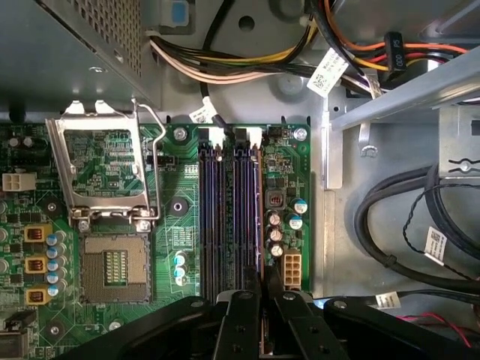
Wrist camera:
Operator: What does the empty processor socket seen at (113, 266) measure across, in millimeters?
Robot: 41 millimeters
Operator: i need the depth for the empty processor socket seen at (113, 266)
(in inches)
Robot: 7.0 inches
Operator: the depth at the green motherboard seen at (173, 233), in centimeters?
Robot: 18.0 centimeters
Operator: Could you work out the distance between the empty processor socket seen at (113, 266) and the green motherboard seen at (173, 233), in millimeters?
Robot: 41 millimeters
